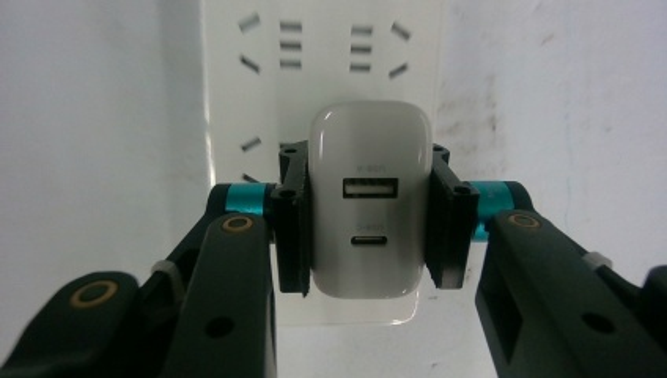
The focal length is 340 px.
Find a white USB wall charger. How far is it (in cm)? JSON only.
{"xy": [368, 144], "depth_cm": 9.4}
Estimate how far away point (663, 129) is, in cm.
17.4
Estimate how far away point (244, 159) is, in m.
0.126
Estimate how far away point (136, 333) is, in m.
0.053
